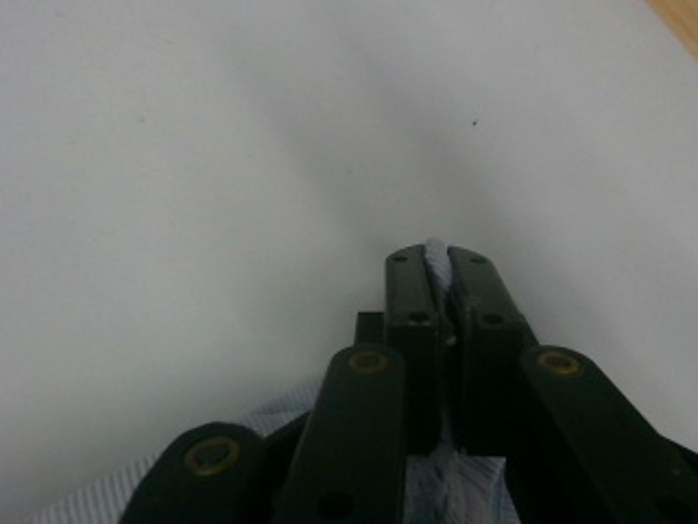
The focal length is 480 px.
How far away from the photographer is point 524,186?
12.7 cm

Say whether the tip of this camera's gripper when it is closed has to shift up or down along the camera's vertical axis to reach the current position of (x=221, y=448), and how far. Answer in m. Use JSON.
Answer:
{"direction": "down", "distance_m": 0.017}

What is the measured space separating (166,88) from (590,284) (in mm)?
122

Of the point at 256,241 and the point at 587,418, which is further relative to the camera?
the point at 256,241

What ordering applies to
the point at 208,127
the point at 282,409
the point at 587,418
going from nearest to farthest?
the point at 587,418 < the point at 282,409 < the point at 208,127

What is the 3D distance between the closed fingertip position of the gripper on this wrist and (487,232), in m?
0.026

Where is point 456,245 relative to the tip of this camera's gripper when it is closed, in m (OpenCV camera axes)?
(0.010, -0.011, 0.010)

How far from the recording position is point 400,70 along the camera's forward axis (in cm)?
13.2

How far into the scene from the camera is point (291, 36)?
0.430ft

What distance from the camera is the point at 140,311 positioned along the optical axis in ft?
0.362

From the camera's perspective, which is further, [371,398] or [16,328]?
[16,328]

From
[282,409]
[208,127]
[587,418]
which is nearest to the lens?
[587,418]

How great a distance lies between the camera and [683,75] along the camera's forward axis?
5.60 inches

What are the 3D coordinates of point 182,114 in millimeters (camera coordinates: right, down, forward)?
(-42, -37, 122)

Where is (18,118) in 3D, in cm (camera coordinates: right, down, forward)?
(-7.8, -3.4, 11.8)

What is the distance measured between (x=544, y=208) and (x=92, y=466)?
4.85 inches

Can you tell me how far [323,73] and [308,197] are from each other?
0.119ft

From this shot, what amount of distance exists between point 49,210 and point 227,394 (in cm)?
5.9

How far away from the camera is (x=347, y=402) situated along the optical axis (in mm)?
63

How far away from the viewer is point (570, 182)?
12.9cm

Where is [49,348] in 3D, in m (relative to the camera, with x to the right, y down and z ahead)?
(-0.064, 0.019, 0.107)

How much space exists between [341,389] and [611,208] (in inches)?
4.07

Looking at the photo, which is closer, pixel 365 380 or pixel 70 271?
pixel 365 380

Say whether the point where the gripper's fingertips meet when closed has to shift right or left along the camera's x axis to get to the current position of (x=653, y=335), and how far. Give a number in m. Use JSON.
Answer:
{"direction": "right", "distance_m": 0.064}

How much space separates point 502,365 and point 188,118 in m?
0.096

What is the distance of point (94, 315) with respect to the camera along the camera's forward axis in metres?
0.109

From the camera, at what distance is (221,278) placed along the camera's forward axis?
11.4 cm
